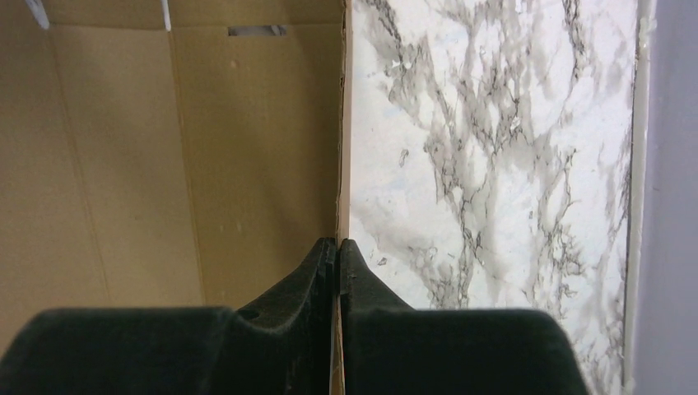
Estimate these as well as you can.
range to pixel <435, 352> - 30 mm
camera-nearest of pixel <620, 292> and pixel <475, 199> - pixel <475, 199>
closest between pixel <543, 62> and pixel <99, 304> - pixel <99, 304>
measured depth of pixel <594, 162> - 338 mm
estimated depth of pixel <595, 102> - 313 mm
